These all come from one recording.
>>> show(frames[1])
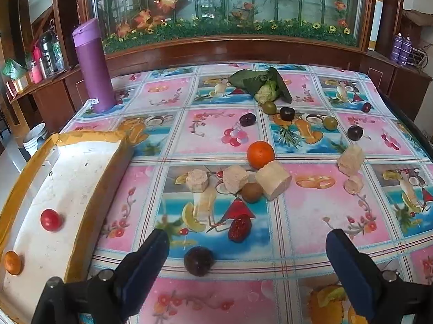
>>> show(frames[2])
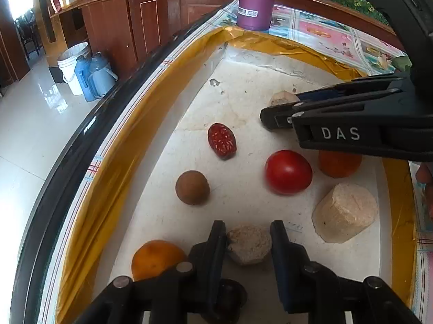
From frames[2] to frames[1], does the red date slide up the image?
no
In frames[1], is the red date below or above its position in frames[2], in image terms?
below
